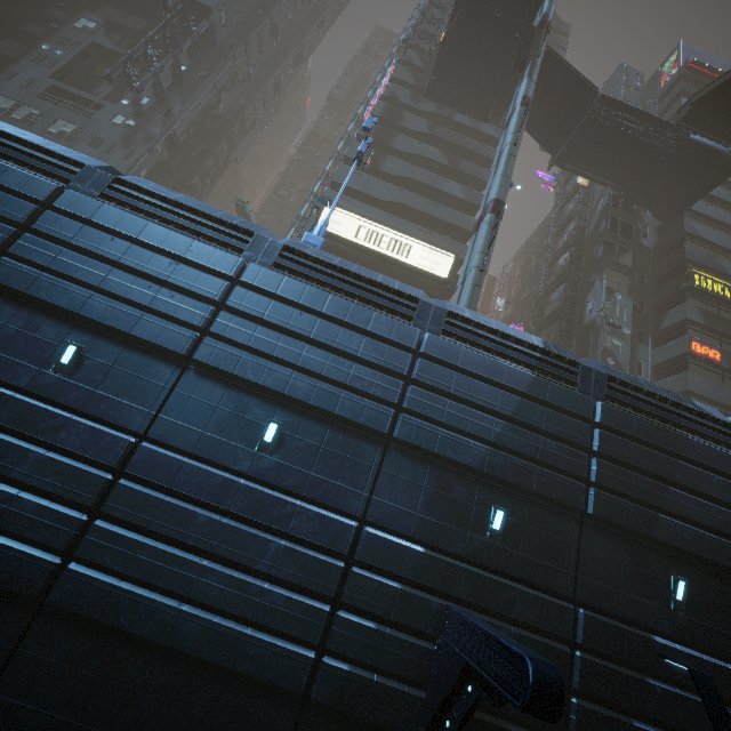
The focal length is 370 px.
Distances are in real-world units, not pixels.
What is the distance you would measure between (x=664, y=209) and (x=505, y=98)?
16.5 m

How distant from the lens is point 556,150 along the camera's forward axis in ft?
100

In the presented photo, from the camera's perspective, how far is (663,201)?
30.9 m

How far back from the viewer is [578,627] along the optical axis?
9.30 metres

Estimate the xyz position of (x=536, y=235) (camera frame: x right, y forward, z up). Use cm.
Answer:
(2180, 4666, 1655)

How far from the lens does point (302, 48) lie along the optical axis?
49.5m

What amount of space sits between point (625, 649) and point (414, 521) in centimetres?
611

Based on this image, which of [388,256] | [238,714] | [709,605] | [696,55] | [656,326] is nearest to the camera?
[238,714]

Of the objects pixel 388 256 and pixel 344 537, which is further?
pixel 388 256

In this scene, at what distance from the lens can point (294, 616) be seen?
27.3 ft

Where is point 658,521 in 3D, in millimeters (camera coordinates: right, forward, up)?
(8517, 10625, -4532)

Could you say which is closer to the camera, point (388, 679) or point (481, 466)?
point (388, 679)

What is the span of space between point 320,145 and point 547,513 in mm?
73917

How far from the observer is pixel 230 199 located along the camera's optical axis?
78.5 metres

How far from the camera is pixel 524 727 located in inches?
334

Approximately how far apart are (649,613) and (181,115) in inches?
1729

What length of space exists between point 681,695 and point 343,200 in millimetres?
29764

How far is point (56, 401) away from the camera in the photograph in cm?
927

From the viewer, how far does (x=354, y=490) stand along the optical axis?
971cm

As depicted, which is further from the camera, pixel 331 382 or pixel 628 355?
pixel 628 355

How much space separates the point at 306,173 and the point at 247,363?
66167 mm

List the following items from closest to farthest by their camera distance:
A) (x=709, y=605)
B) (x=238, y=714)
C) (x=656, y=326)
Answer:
1. (x=238, y=714)
2. (x=709, y=605)
3. (x=656, y=326)

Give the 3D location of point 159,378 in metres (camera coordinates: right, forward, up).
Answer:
(-5.58, 9.89, -0.36)
